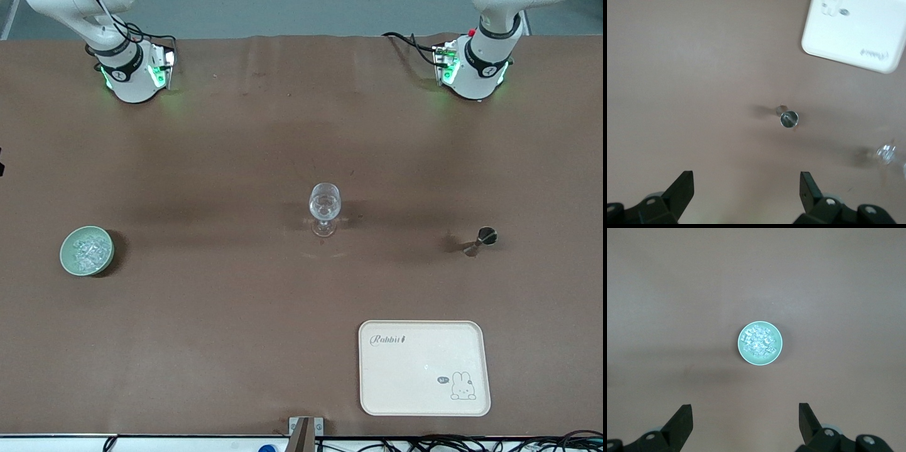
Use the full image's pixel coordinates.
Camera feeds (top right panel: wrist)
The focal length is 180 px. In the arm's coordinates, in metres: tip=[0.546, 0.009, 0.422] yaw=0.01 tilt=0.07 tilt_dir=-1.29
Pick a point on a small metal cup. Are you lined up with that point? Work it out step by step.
Small metal cup: at (789, 118)
Going straight down, the gripper lands at: (752, 112)
Gap right in the picture ~ 0.102 m
Gap up in the picture ~ -0.003 m
Picture right, in the arm's axes = (cos(yaw), sin(yaw)) = (cos(0.01), sin(0.01)) = (1.000, 0.010)
Picture up, in the arm's axes = (-sin(yaw), cos(yaw)) = (-0.010, 1.000)
Move = gap right * picture right + gap up * picture up = 0.102 * (1.000, 0.010) + (-0.003) * (-0.010, 1.000) = (0.102, -0.002) m
New position = tip + move = (0.546, 0.009) + (0.102, -0.002) = (0.648, 0.007) m
Length of the move = sqrt(0.102**2 + (-0.002)**2) = 0.102 m
Lined up (within 0.02 m)? 0.102 >= 0.02, so no
